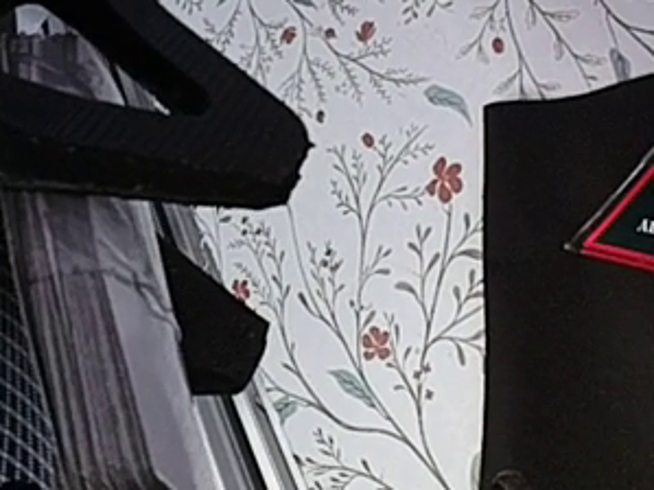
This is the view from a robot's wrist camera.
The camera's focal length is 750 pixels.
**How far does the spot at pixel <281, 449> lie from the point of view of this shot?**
35.0 cm

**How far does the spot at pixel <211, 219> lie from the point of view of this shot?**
41.8 cm

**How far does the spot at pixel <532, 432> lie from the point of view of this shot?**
26.4 cm

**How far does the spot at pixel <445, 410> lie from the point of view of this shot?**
29.9 cm

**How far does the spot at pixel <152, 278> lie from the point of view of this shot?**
9.5 cm

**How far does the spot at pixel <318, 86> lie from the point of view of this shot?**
38.4 cm

